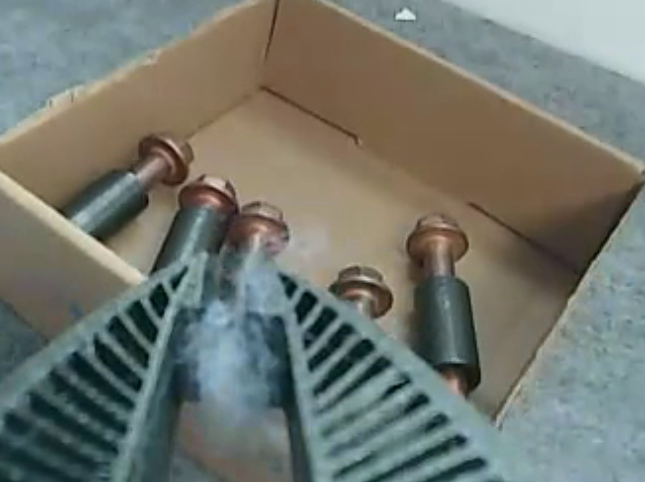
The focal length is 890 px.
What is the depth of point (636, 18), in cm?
42.6
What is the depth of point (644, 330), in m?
0.308
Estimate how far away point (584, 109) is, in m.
0.410
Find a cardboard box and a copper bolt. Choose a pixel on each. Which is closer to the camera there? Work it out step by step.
Cardboard box: at (335, 121), depth ≈ 36.0 cm
Copper bolt: at (361, 287), depth ≈ 27.8 cm
Compare the depths: 27.8 < 36.0
Closer to the camera: copper bolt
